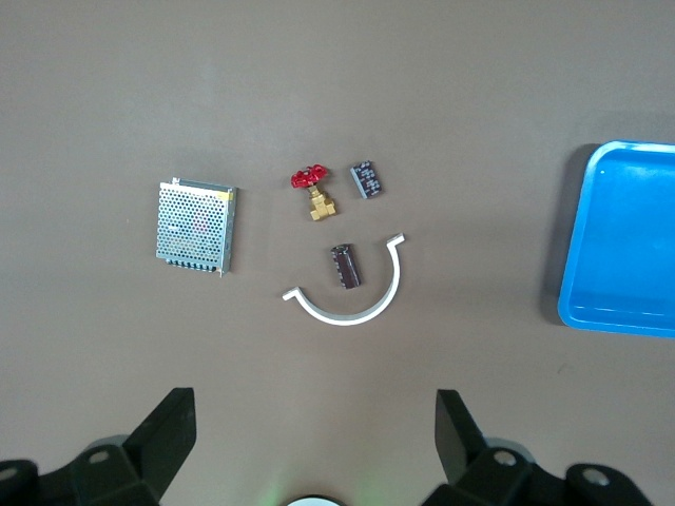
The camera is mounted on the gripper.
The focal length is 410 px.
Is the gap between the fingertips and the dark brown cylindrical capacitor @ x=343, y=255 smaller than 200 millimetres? Nope.
